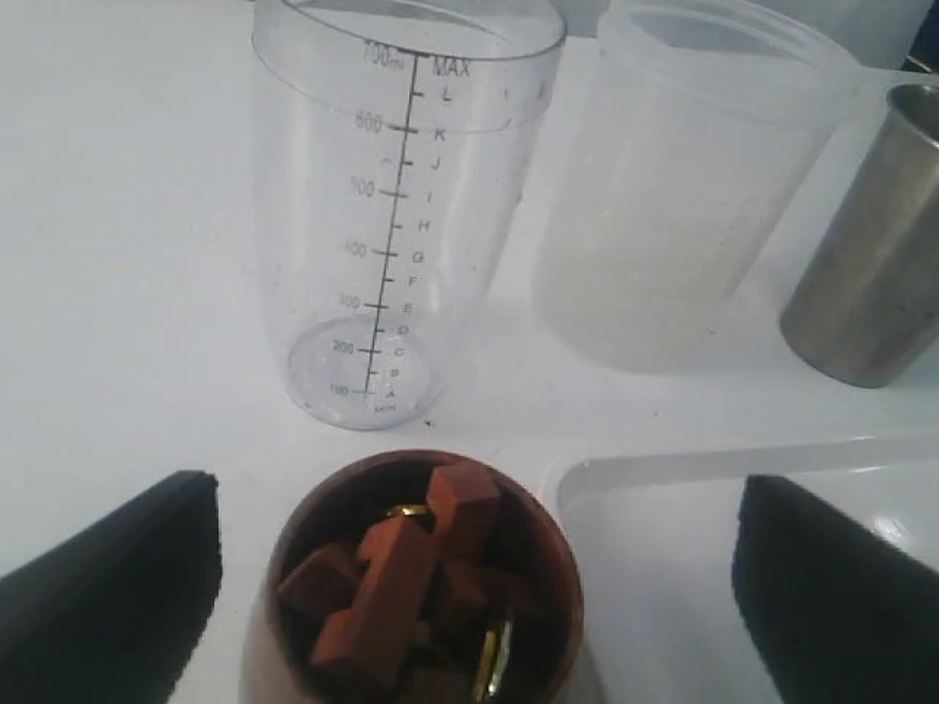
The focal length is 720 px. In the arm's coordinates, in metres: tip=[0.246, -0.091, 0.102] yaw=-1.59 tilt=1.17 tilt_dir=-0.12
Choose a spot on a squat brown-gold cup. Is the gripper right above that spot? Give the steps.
Squat brown-gold cup: at (426, 587)
Going straight down, the gripper lands at: (430, 613)
Offset right in the picture: about -0.001 m
Offset up in the picture: about 0.005 m
Picture right, in the arm's axes = (cos(yaw), sin(yaw)) = (cos(-1.59), sin(-1.59)) = (-0.019, -1.000)
Picture up, in the arm's axes = (-sin(yaw), cos(yaw)) = (1.000, -0.019)
Move = offset right * picture right + offset up * picture up = -0.001 * (-0.019, -1.000) + 0.005 * (1.000, -0.019) = (0.005, 0.001) m
New position = tip + move = (0.246, -0.091) + (0.005, 0.001) = (0.251, -0.090) m
Distance to move = sqrt(0.005^2 + 0.001^2) = 0.005 m
Lined up (within 0.02 m)? 0.005 < 0.02, so yes
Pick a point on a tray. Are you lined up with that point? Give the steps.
Tray: at (660, 587)
Going straight down, the gripper lands at: (430, 613)
Offset right in the picture: about 0.094 m
Offset up in the picture: about 0.051 m
Picture right, in the arm's axes = (cos(yaw), sin(yaw)) = (cos(-1.59), sin(-1.59)) = (-0.019, -1.000)
Picture up, in the arm's axes = (-sin(yaw), cos(yaw)) = (1.000, -0.019)
Move = offset right * picture right + offset up * picture up = 0.094 * (-0.019, -1.000) + 0.051 * (1.000, -0.019) = (0.049, -0.095) m
New position = tip + move = (0.246, -0.091) + (0.049, -0.095) = (0.295, -0.186) m
Distance to move = sqrt(0.049^2 + (-0.095)^2) = 0.107 m
Lined up (within 0.02 m)? 0.107 >= 0.02, so no
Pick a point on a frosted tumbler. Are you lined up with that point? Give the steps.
Frosted tumbler: at (690, 191)
Going straight down, the gripper lands at: (430, 613)
Offset right in the picture: about 0.090 m
Offset up in the picture: about 0.162 m
Picture right, in the arm's axes = (cos(yaw), sin(yaw)) = (cos(-1.59), sin(-1.59)) = (-0.019, -1.000)
Picture up, in the arm's axes = (-sin(yaw), cos(yaw)) = (1.000, -0.019)
Move = offset right * picture right + offset up * picture up = 0.090 * (-0.019, -1.000) + 0.162 * (1.000, -0.019) = (0.160, -0.093) m
New position = tip + move = (0.246, -0.091) + (0.160, -0.093) = (0.406, -0.184) m
Distance to move = sqrt(0.160^2 + (-0.093)^2) = 0.185 m
Lined up (within 0.02 m)? 0.185 >= 0.02, so no
